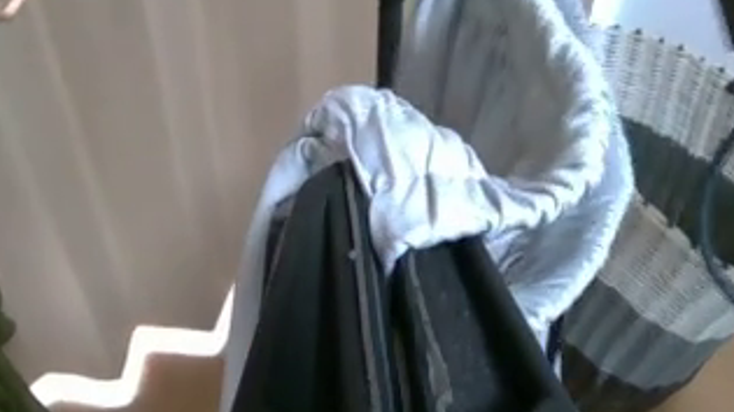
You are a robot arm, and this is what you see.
1. Guess how far pixel <136, 366> is from the lens. Round it.
45 inches
2. Please tell me the depth of pixel <674, 131> as seen from the camera. Round it.
48 inches
3. Which sits further from the lens, pixel <311, 15> or pixel <12, 178>?
pixel <311, 15>
